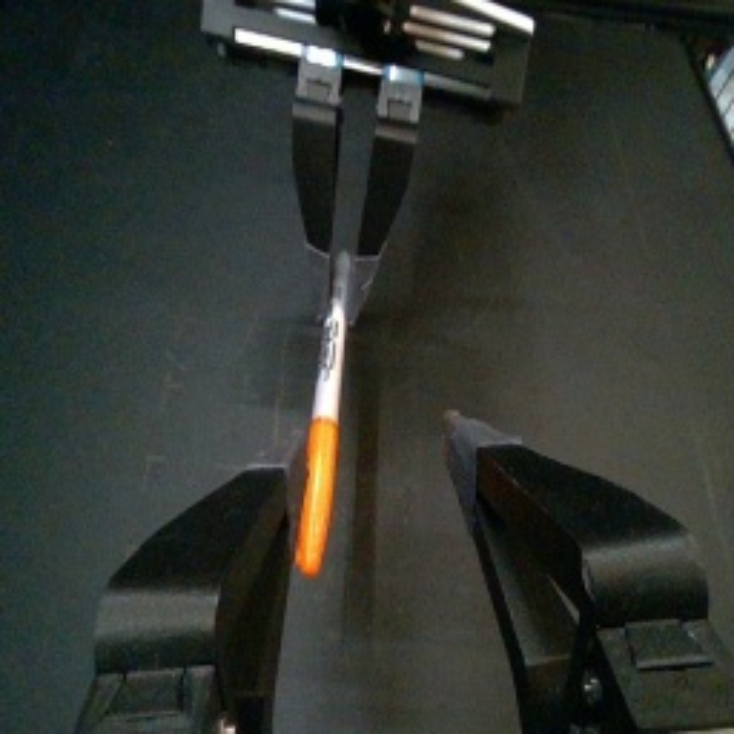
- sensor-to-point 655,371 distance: 31.9 centimetres
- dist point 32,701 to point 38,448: 10.6 centimetres
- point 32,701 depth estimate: 22.4 centimetres
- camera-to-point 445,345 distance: 31.6 centimetres
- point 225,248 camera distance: 33.7 centimetres
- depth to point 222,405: 28.9 centimetres
